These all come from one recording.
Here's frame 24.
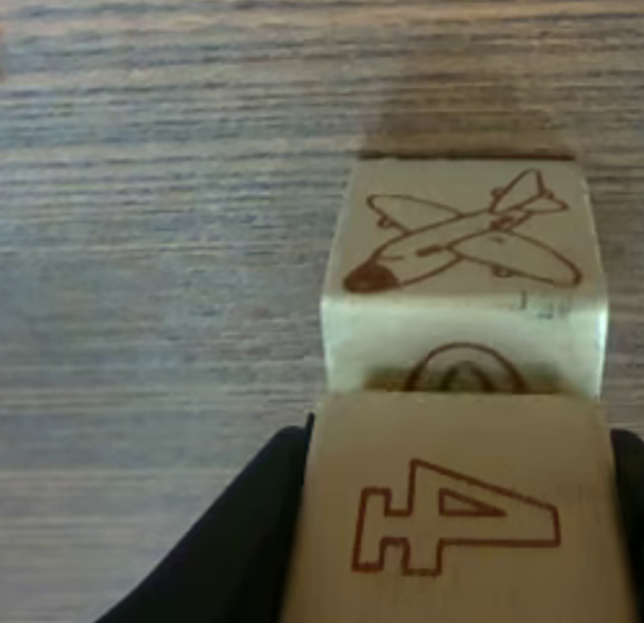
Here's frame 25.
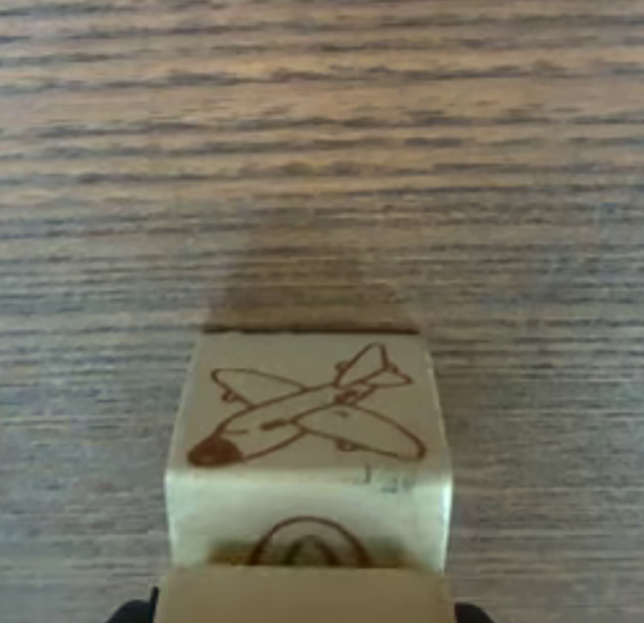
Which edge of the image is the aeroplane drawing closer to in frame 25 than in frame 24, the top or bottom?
bottom
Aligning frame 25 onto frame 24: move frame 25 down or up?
up
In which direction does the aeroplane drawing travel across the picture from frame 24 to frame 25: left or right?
left
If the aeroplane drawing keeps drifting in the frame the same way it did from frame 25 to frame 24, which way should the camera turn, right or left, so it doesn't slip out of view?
right
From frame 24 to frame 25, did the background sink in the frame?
yes
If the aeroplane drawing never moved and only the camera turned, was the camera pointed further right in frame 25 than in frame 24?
yes
